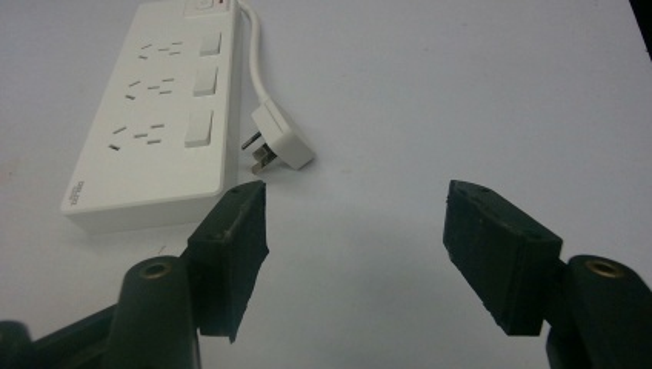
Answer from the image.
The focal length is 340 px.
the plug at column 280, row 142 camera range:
0.183 m.
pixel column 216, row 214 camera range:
0.080 m.
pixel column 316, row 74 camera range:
0.261 m.
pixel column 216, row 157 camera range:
0.187 m.
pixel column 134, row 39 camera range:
0.261 m.
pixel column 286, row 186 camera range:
0.203 m.
